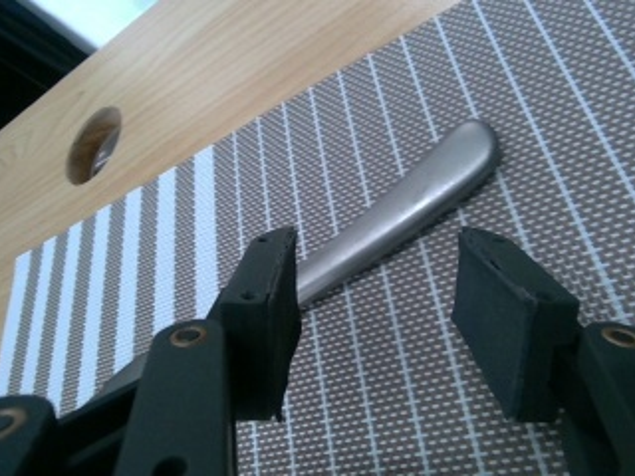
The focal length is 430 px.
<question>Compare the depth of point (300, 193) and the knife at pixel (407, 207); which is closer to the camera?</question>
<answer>knife at pixel (407, 207)</answer>
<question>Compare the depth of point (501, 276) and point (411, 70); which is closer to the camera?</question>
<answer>point (501, 276)</answer>
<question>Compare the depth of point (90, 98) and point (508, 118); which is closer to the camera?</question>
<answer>point (508, 118)</answer>
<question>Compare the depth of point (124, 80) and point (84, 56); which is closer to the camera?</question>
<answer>point (124, 80)</answer>
